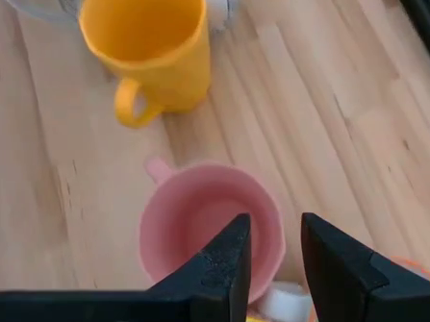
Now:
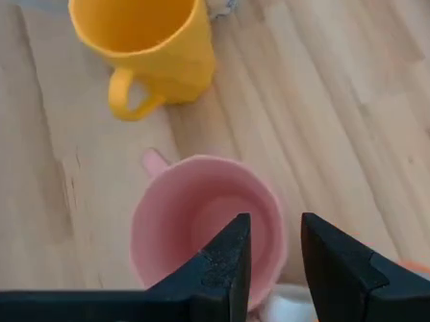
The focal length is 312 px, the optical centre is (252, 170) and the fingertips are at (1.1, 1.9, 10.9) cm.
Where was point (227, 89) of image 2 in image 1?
[221, 100]
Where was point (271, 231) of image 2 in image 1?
[268, 231]
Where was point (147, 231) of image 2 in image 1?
[154, 230]
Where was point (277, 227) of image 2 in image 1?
[274, 227]
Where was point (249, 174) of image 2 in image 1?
[248, 178]
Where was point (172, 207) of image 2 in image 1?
[176, 208]
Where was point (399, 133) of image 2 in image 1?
[379, 143]
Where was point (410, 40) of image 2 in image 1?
[387, 61]
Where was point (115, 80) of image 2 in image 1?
[122, 89]
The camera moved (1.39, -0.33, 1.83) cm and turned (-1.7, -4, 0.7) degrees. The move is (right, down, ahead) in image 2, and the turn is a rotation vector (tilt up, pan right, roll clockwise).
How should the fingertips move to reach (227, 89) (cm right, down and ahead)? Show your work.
Match in image 1: (221, 100)
Lens distortion: small
Without the rotation = (221, 100) rotated by (1.7, 4, -0.7) degrees = (242, 91)
Shift in x = 242 - 227 = 15 px
Pixels from centre = 242 - 252 = -10 px
Depth = (focal length * move right - pixels from centre * move ahead) / shift = (312 * 1.39 - (-10) * 1.83) / 15 = (433.68 - (-18.3)) / 15 = 451.98 / 15 = 30.1 cm
Right of the camera = (x - centre x) * depth / focal length = (227 - 252) * 30.1 / 312 = -2.4 cm
Down from the camera = (y - centre y) * depth / focal length = (89 - 170) * 30.1 / 312 = -7.8 cm
From the fingertips = (right, down, depth) - fingertips = (-2.4, -7.8, 30.1) - (1.1, 1.9, 10.9) = (-3.5, -9.7, 19.2) cm
Is that point where the fingertips would close? no
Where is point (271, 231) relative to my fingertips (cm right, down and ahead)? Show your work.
Match in image 1: (268, 231)
Lens distortion: small
Without the rotation = (268, 231) rotated by (1.7, 4, -0.7) degrees = (291, 221)
Shift in x = 291 - 271 = 20 px
Pixels from centre = 291 - 252 = 39 px
Depth = (focal length * move right - pixels from centre * move ahead) / shift = (312 * 1.39 - 39 * 1.83) / 20 = (433.68 - 71.37) / 20 = 362.31 / 20 = 18.1 cm
Right of the camera = (x - centre x) * depth / focal length = (271 - 252) * 18.1 / 312 = 1.1 cm
Down from the camera = (y - centre y) * depth / focal length = (231 - 170) * 18.1 / 312 = 3.5 cm
From the fingertips = (right, down, depth) - fingertips = (1.1, 3.5, 18.1) - (1.1, 1.9, 10.9) = (0.0, 1.6, 7.2) cm
Is that point where the fingertips would close? no
